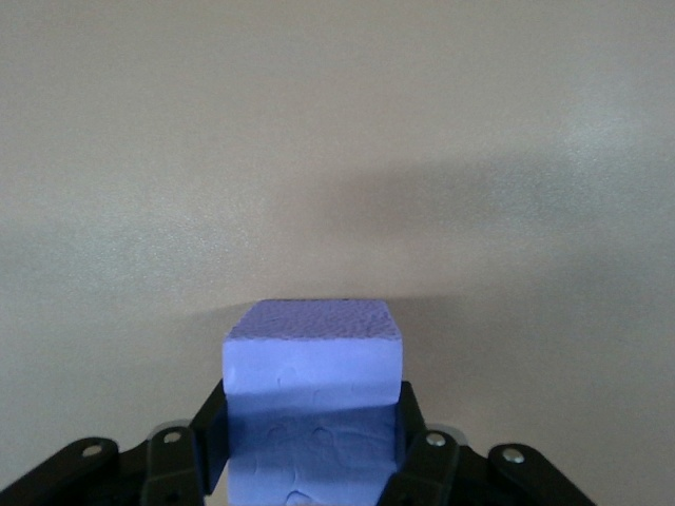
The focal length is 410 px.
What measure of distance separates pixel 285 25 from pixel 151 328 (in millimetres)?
149

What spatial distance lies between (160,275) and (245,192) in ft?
0.180

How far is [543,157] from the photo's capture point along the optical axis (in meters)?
0.181

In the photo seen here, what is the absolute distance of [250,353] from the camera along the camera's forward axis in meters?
0.134

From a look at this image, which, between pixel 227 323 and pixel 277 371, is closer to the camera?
pixel 277 371

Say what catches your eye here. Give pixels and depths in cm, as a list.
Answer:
- purple block [314,365]: 13.5 cm

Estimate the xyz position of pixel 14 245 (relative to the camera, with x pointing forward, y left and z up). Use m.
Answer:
(0.186, 0.150, 0.006)

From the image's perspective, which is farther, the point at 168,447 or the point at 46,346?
the point at 46,346

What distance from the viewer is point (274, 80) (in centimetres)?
17.8

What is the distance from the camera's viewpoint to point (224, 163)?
18.2cm

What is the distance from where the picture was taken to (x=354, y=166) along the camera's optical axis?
182 millimetres

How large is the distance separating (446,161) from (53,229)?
18.1 centimetres

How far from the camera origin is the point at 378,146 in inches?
7.11

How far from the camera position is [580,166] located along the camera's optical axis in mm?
181

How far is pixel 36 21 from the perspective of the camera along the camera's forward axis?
0.177m

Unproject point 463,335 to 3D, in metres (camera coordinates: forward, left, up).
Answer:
(0.188, -0.057, -0.036)

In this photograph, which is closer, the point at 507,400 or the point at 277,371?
the point at 277,371

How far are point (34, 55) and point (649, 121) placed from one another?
0.272 metres
